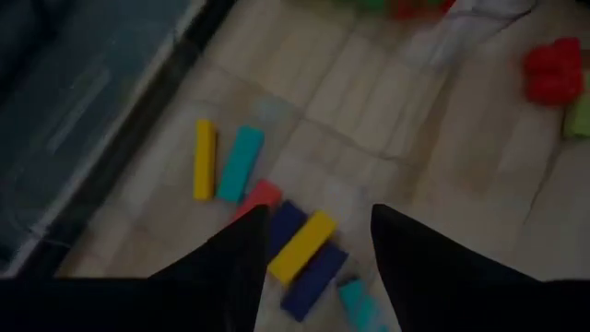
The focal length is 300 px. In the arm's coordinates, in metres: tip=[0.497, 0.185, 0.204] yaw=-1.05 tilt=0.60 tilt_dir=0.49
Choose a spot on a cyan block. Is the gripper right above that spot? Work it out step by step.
Cyan block: pixel (249, 141)
Where the gripper would land: (304, 235)
Offset right in the image ≈ -0.053 m
Offset up in the image ≈ 0.088 m
Image right, in the arm's axes = (cos(yaw), sin(yaw)) = (cos(-1.05), sin(-1.05)) = (0.498, -0.867)
Image up, in the arm's axes = (-sin(yaw), cos(yaw)) = (0.867, 0.498)
Move = offset right × image right + offset up × image up = -0.053 × (0.498, -0.867) + 0.088 × (0.867, 0.498) = (0.050, 0.090) m
Goal = tip + move = (0.497, 0.185) + (0.050, 0.090) = (0.547, 0.275) m
Distance to move = √(0.050² + 0.090²) = 0.103 m
Lined up (within 0.02 m)? 0.103 ≥ 0.02, so no
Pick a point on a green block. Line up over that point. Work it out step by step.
Green block: pixel (576, 124)
Where the gripper would land: (304, 235)
Offset right in the image ≈ 0.285 m
Offset up in the image ≈ 0.112 m
Image right, in the arm's axes = (cos(yaw), sin(yaw)) = (cos(-1.05), sin(-1.05)) = (0.498, -0.867)
Image up, in the arm's axes = (-sin(yaw), cos(yaw)) = (0.867, 0.498)
Move = offset right × image right + offset up × image up = 0.285 × (0.498, -0.867) + 0.112 × (0.867, 0.498) = (0.239, -0.191) m
Goal = tip + move = (0.497, 0.185) + (0.239, -0.191) = (0.736, -0.006) m
Distance to move = √(0.239² + (-0.191)²) = 0.306 m
Lined up to begin with (within 0.02 m)? 0.306 ≥ 0.02, so no
